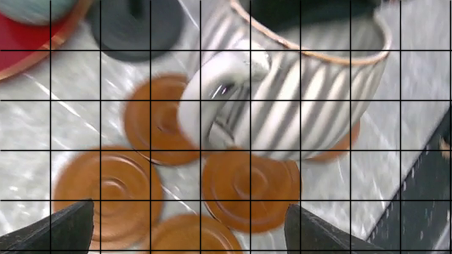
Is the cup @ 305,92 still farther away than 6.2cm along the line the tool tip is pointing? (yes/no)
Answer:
No
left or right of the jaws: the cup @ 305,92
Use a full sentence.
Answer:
For alignment with the cup @ 305,92, the direction of travel is right.
